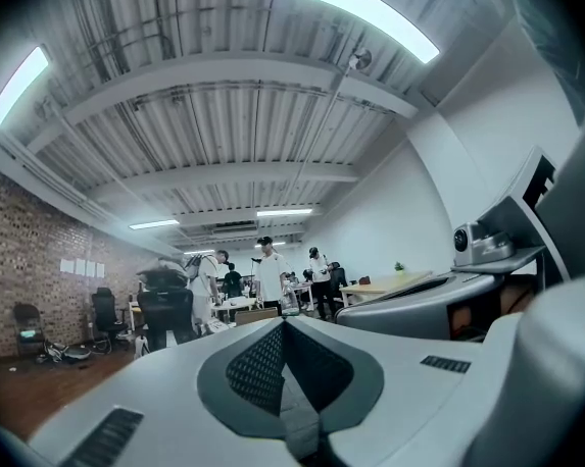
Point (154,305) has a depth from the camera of 0.96 m.
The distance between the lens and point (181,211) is 3.31 m.
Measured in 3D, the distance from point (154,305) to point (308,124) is 2.74 m.
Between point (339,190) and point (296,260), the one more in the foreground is point (339,190).
